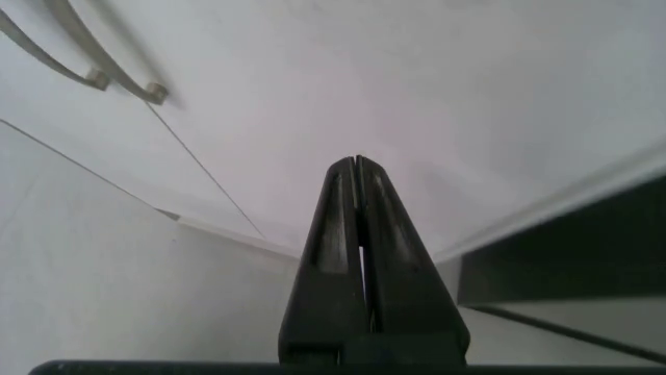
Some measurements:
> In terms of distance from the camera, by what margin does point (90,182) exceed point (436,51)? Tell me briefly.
0.686 m.
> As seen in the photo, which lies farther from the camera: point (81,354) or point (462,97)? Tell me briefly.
Point (81,354), by depth.
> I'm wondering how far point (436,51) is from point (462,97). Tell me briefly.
Looks like 0.040 m.
